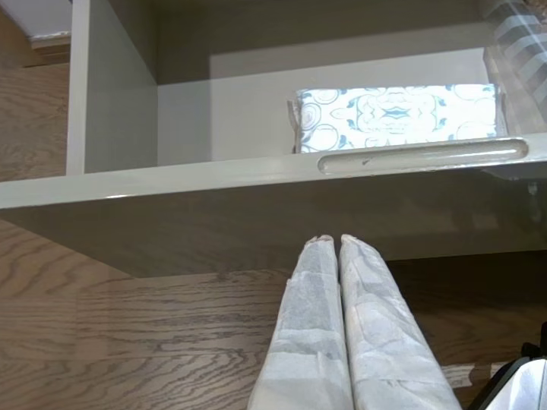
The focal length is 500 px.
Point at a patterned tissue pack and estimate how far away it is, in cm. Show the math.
Position in the image: (404, 115)
Endpoints: (298, 121), (496, 114)
Span in the image = √((496 − 298)² + (121 − 114)²) = 198 px
Actual span ≈ 19.4 cm
Depth = focal length × actual span / span in the image = 500 × 19.4 / 198 = 49.0 cm
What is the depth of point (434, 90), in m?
0.49
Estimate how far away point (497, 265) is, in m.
0.87
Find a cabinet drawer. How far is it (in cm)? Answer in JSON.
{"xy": [188, 197], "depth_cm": 31.6}
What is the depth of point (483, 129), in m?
0.48
